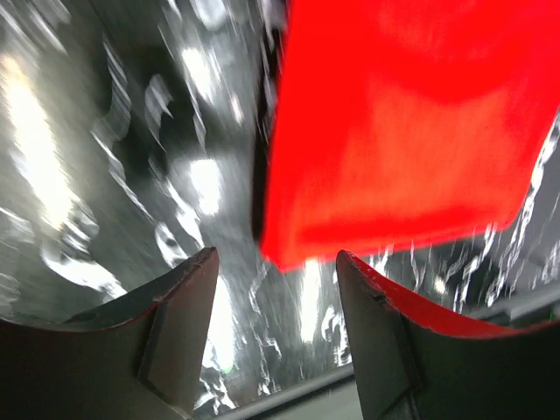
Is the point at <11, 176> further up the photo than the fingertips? yes
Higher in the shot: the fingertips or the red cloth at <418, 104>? the red cloth at <418, 104>
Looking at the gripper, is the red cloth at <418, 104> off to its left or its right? right
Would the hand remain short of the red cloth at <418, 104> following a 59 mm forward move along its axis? yes
